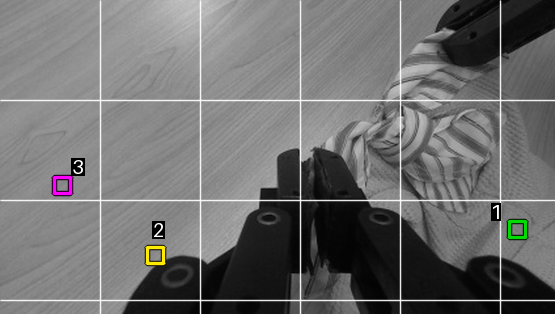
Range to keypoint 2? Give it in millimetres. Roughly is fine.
Its depth is about 161 millimeters.
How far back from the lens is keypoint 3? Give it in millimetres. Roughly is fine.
The camera is 176 millimeters from keypoint 3.
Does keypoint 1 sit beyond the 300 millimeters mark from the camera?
no
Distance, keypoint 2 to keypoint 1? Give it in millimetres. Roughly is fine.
Roughly 213 millimeters in a straight line.
